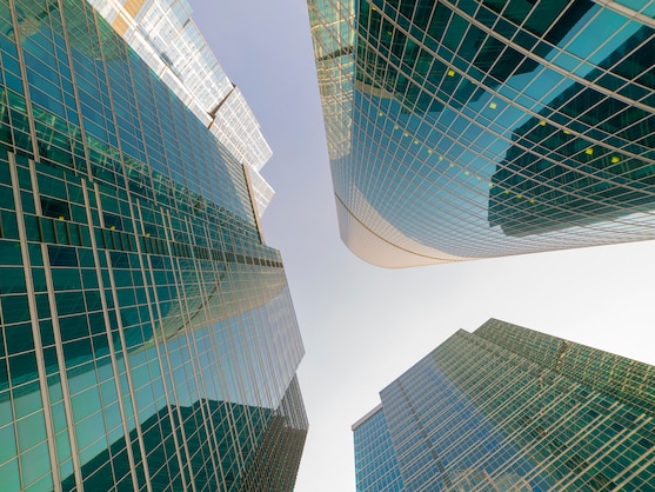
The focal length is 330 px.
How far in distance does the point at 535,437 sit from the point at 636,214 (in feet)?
157

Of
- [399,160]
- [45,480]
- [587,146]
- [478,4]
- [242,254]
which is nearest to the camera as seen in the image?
[45,480]

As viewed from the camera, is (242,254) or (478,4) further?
(242,254)

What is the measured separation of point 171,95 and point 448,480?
289ft

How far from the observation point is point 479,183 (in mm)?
44467

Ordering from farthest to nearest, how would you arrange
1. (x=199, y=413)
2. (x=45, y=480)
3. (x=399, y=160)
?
(x=399, y=160) > (x=199, y=413) > (x=45, y=480)

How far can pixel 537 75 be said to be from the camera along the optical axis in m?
22.6

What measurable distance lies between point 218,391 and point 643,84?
44.2 metres

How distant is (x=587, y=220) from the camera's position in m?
45.3

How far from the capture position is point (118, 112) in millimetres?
34107

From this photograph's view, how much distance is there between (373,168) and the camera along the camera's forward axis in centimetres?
6306

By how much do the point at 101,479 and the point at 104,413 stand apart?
3415 mm

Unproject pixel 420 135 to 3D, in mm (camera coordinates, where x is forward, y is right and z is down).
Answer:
(40779, 11514, -13581)

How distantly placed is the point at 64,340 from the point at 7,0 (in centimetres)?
2216

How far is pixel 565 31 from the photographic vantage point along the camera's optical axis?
18717 millimetres

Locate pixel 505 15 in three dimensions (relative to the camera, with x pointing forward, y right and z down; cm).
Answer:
(2019, 1096, -1417)

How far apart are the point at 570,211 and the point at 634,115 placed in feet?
78.3

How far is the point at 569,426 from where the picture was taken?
61.2 meters

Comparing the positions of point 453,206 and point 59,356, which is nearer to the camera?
point 59,356

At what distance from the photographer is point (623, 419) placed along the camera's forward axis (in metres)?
55.4

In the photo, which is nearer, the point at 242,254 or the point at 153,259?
the point at 153,259

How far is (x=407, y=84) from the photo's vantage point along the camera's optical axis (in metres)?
32.8

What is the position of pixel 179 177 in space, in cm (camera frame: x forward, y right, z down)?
(4517, -1972, -921)
